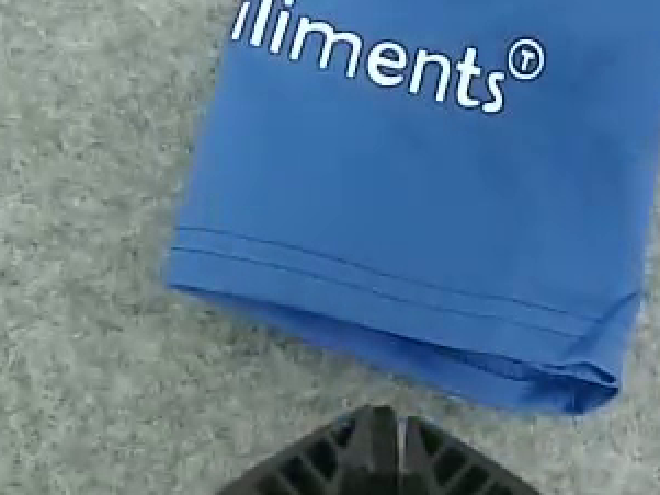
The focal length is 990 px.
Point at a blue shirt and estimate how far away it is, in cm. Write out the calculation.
Pixel: (444, 189)
Edges: (232, 29), (655, 188)
Size in the image = sqrt((655 - 232)^2 + (188 - 29)^2) = 452 px
Actual size ≈ 13.2 cm
Depth = focal length * actual size / size in the image = 990 * 13.2 / 452 = 28.9 cm
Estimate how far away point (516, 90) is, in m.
0.29
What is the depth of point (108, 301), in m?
0.28
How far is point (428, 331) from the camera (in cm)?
27.4
